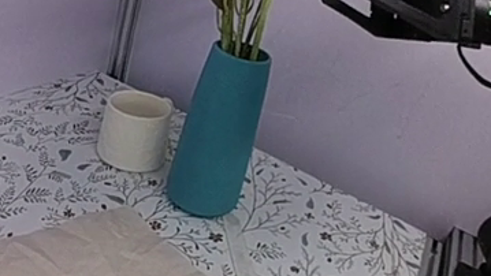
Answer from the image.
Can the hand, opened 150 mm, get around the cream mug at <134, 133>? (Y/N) Y
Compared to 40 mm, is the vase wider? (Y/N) Y
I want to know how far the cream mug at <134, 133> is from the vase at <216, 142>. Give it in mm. approx. 132 mm
